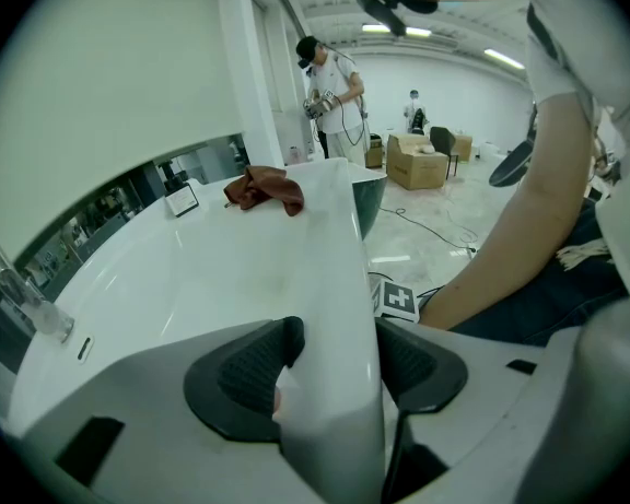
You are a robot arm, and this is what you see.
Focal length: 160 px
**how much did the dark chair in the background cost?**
Can't tell the chair's price from a photo.

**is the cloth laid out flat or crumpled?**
crumpled up

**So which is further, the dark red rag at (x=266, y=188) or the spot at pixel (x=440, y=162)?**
The spot at pixel (x=440, y=162) is further.

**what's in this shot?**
A gripper's view of a white tub with a reddish-brown cloth and a dark bottle on its rim, with people, cardboard boxes and a chair in a bright white room behind.

